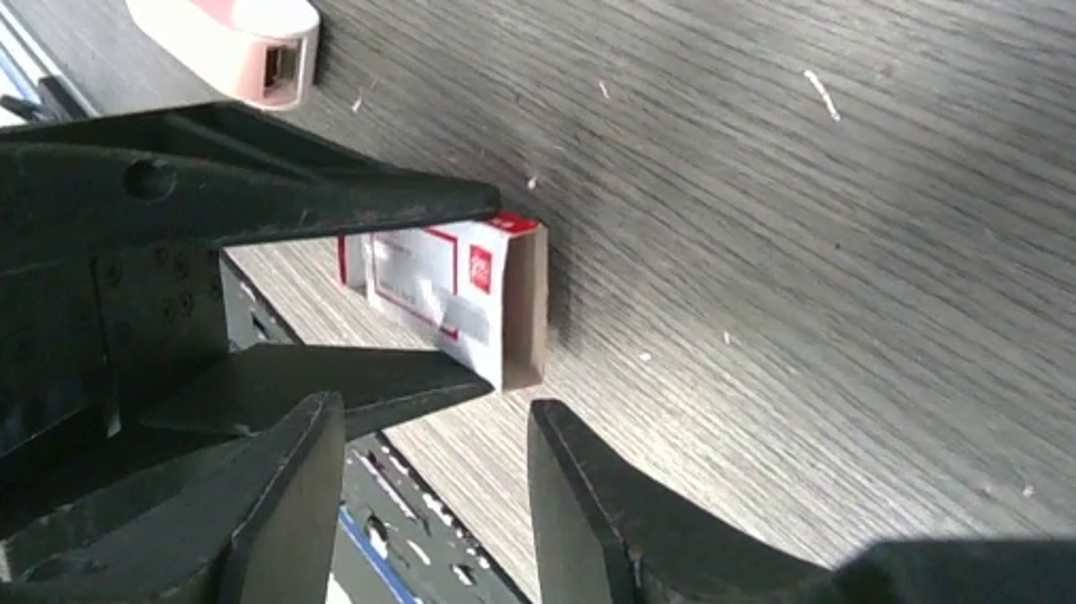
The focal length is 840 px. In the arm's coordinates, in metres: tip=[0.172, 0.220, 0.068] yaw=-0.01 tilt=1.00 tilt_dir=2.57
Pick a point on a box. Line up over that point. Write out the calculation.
Box: pixel (464, 283)
Where the gripper would land: (655, 329)
Gap right in the image ≈ -0.039 m
Gap up in the image ≈ 0.004 m
Image right, in the arm's axes = (cos(yaw), sin(yaw)) = (cos(-0.01), sin(-0.01)) = (1.000, -0.010)
Image up, in the arm's axes = (-sin(yaw), cos(yaw)) = (0.010, 1.000)
Move = gap right × image right + gap up × image up = -0.039 × (1.000, -0.010) + 0.004 × (0.010, 1.000) = (-0.039, 0.004) m
Target = tip + move = (0.172, 0.220) + (-0.039, 0.004) = (0.133, 0.224) m
Distance to move = √((-0.039)² + 0.004²) = 0.039 m
Lined up before the move (within 0.02 m)? 0.039 ≥ 0.02, so no
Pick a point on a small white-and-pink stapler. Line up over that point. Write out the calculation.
Small white-and-pink stapler: pixel (237, 26)
Where the gripper would land: (655, 329)
Gap right in the image ≈ -0.137 m
Gap up in the image ≈ 0.057 m
Image right, in the arm's axes = (cos(yaw), sin(yaw)) = (cos(-0.01), sin(-0.01)) = (1.000, -0.010)
Image up, in the arm's axes = (-sin(yaw), cos(yaw)) = (0.010, 1.000)
Move = gap right × image right + gap up × image up = -0.137 × (1.000, -0.010) + 0.057 × (0.010, 1.000) = (-0.136, 0.058) m
Target = tip + move = (0.172, 0.220) + (-0.136, 0.058) = (0.036, 0.278) m
Distance to move = √((-0.136)² + 0.058²) = 0.148 m
Lined up before the move (within 0.02 m)? 0.148 ≥ 0.02, so no
